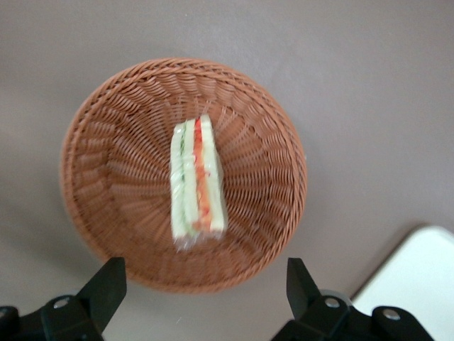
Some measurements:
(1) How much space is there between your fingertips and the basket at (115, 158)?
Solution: Approx. 0.251 metres
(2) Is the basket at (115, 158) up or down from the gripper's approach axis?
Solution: Up
